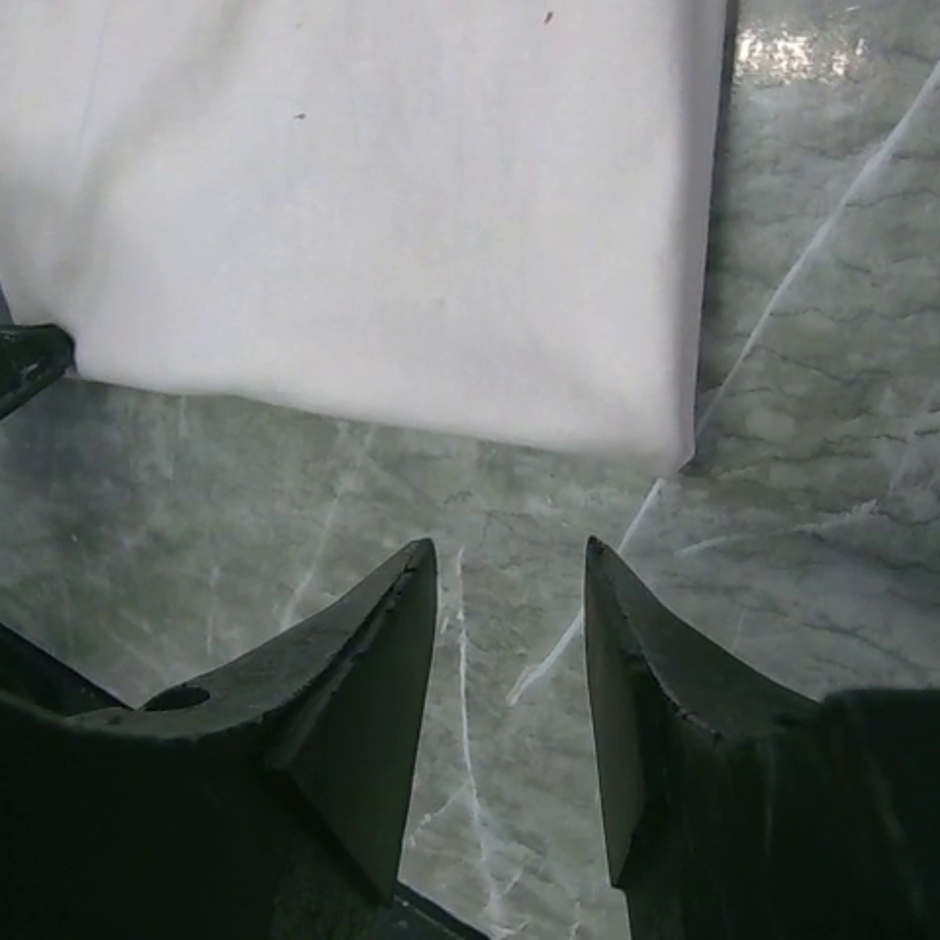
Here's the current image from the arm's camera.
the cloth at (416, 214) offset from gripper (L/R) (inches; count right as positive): -1
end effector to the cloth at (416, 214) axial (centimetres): 8
